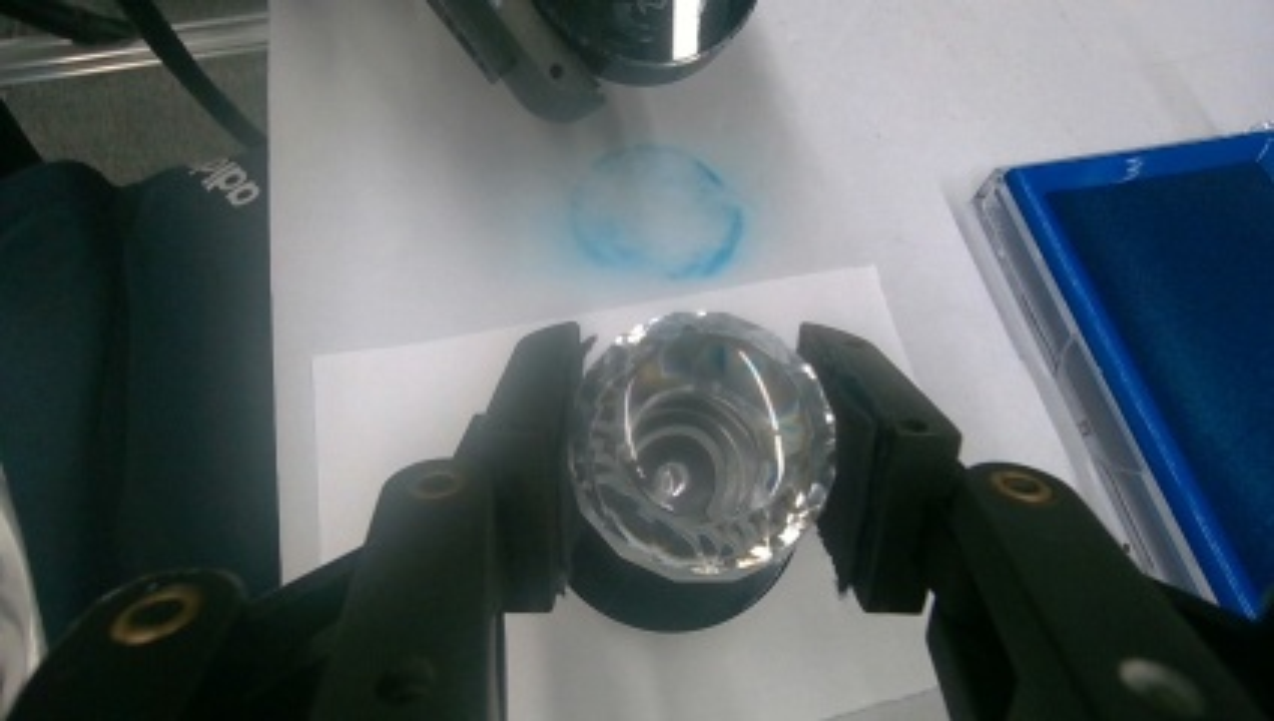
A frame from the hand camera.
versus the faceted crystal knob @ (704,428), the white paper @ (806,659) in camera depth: farther
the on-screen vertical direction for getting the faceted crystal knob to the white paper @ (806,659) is down
